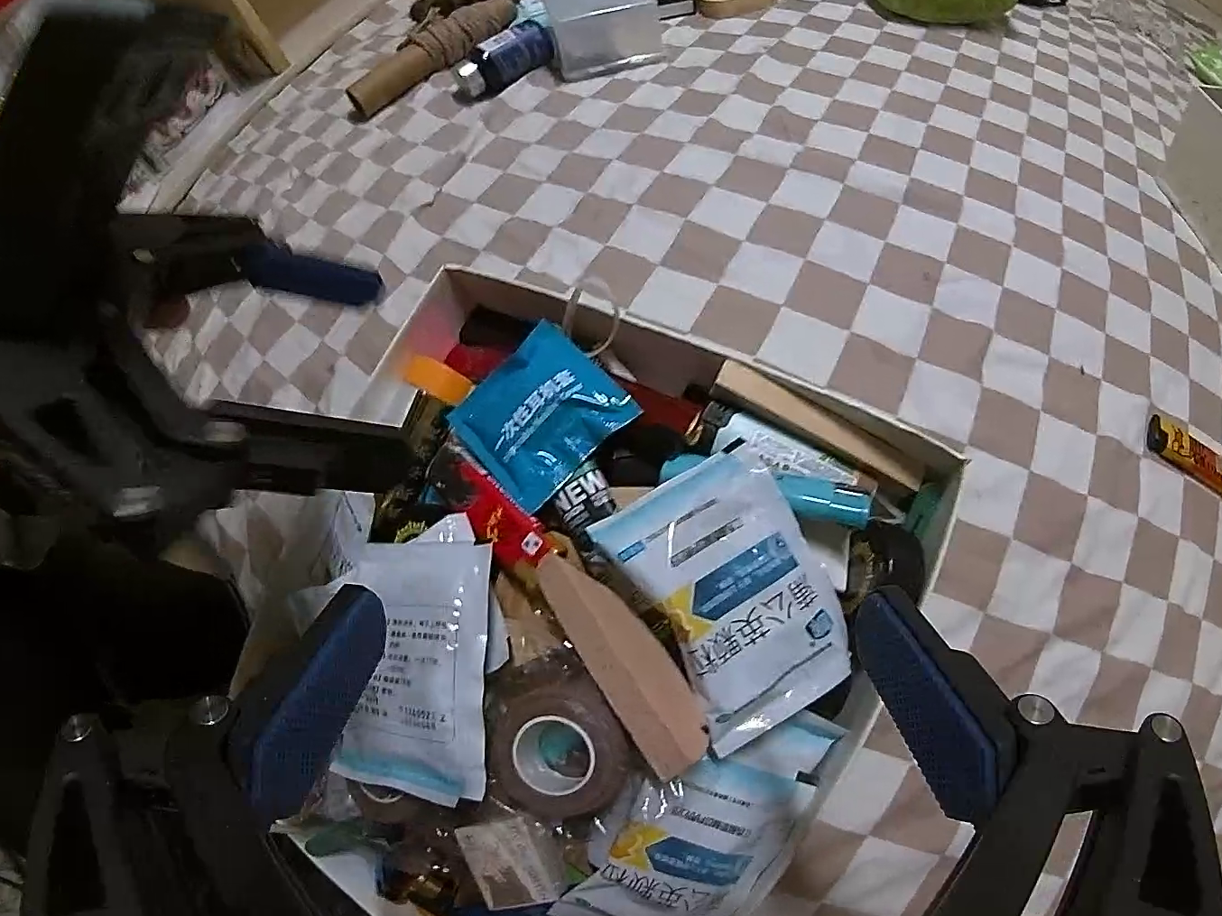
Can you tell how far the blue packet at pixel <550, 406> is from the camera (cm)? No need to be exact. 23 centimeters.
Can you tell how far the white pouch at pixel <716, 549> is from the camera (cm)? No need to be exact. 19 centimeters.
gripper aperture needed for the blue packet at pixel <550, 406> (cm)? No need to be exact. Best guess: 6 centimeters.
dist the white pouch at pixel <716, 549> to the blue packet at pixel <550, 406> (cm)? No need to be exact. That's roughly 9 centimeters.
